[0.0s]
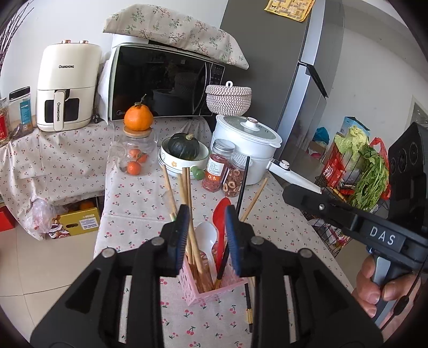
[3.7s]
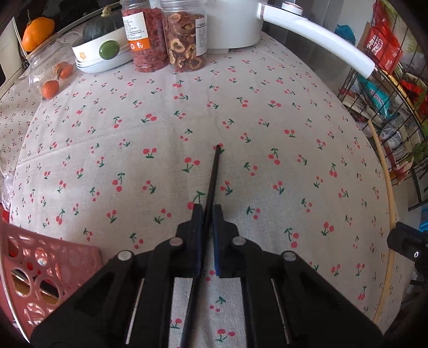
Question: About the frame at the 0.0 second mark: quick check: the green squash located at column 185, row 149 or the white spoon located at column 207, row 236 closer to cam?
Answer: white spoon

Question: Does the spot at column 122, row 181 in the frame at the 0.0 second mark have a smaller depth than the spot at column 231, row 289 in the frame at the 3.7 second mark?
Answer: no

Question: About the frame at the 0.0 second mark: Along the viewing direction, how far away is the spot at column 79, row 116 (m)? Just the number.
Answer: 0.395

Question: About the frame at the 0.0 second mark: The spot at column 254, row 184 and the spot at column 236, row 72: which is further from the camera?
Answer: spot at column 236, row 72

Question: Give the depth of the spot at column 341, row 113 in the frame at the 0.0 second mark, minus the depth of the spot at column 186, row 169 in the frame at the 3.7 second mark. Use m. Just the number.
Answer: 1.755

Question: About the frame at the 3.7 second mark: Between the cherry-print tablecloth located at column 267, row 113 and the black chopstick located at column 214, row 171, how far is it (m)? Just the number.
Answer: 0.098

